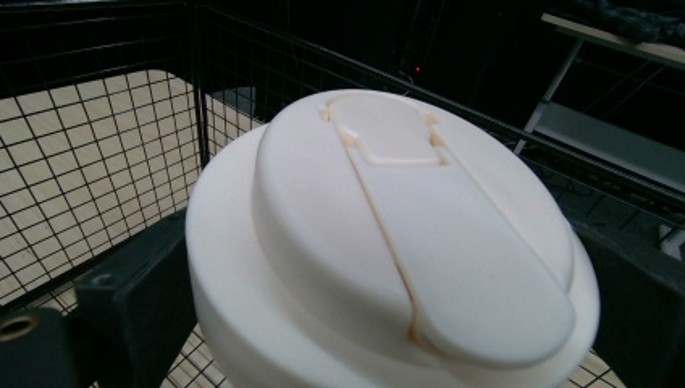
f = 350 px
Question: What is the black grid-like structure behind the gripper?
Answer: A wire mesh basket or cage

Question: Can you see whether the spot at <50, 194> or the spot at <537, 272> is farther from the camera?
Answer: The spot at <50, 194>

Question: Is the camera more than 30 mm away from the lid near <404, 225>? Return a boolean.
Answer: True

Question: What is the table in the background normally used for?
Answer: It is used for putting things on or working at.

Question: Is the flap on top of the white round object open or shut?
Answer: Shut

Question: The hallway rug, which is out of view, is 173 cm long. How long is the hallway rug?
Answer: The hallway rug is 173 cm long.

